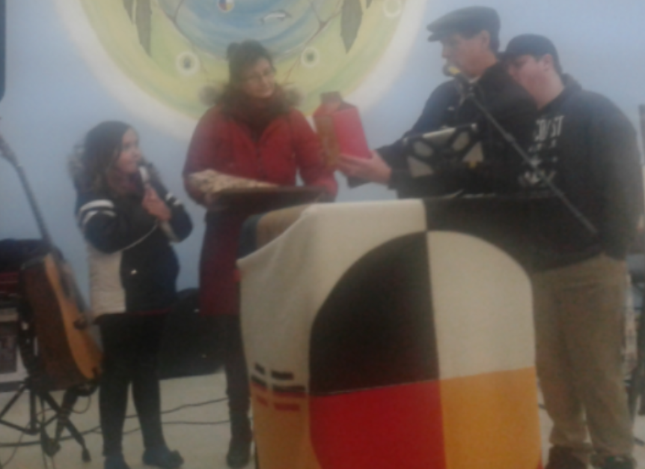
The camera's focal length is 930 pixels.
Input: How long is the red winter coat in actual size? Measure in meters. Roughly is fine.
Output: It's about 0.9 meters long.
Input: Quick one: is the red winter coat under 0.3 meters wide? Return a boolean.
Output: false
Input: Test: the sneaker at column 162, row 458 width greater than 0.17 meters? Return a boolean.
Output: false
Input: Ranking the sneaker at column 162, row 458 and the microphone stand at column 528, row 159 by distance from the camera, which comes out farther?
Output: That's the sneaker.
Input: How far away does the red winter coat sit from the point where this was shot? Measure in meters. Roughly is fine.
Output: It's 3.8 meters away.
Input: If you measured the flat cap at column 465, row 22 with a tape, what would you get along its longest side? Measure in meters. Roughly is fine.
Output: That's around 0.3 meters.
